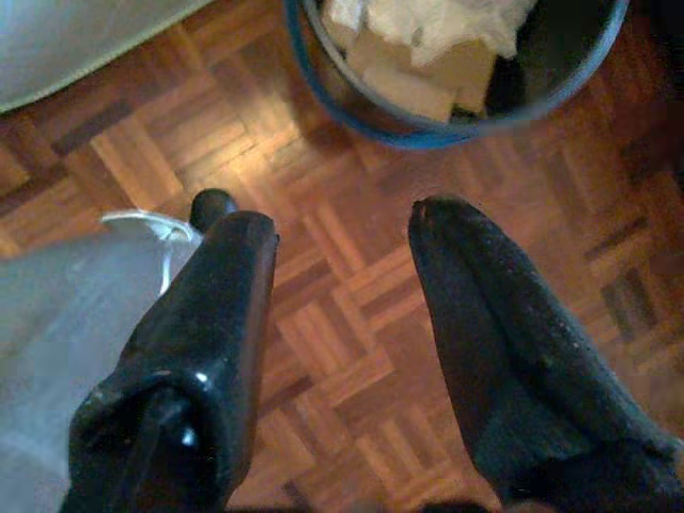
[request] Let me know the depth of the surface at [468, 115].
[reply] 471 millimeters.
[request] Give me the depth of the surface at [237, 326].
[reply] 61 millimeters from the camera.
[request] depth from camera for the surface at [321, 329]
[reply] Close to 694 millimeters.
[request] In this image, which is closer: the surface at [561, 195] or the surface at [464, 270]?
[reply] The surface at [464, 270].
